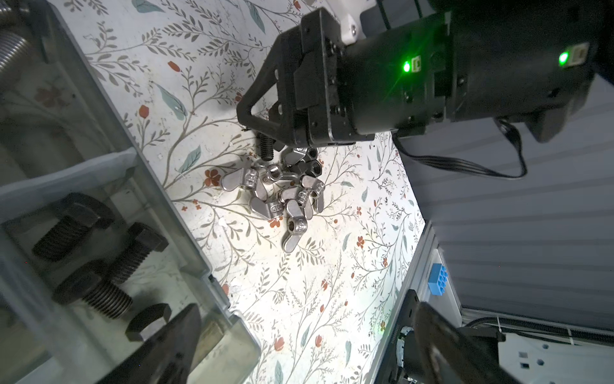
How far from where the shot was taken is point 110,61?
0.16 m

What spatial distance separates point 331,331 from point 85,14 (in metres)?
0.36

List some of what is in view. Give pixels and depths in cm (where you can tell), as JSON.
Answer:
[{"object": "screws", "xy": [69, 229], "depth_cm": 12.1}, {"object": "nuts", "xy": [271, 208], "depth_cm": 21.6}, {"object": "containers", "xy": [156, 196]}]

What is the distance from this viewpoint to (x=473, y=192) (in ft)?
1.56

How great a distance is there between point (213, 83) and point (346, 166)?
0.708 feet

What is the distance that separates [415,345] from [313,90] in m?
0.38

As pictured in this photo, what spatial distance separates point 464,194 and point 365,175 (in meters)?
0.28

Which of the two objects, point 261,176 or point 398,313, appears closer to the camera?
point 261,176

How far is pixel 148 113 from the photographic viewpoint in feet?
0.56

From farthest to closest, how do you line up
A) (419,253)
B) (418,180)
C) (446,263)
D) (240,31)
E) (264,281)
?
(446,263), (418,180), (419,253), (240,31), (264,281)

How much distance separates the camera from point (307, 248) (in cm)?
26.2

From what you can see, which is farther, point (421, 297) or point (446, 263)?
point (446, 263)

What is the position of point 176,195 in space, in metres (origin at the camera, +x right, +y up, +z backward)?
(-0.107, -0.002, -0.176)

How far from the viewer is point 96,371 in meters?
0.13

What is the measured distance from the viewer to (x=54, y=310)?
4.87 inches

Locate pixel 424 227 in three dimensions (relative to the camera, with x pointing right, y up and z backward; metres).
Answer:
(0.291, -0.082, -0.534)

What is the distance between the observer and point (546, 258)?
0.45 meters

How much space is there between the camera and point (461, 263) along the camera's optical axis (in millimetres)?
569
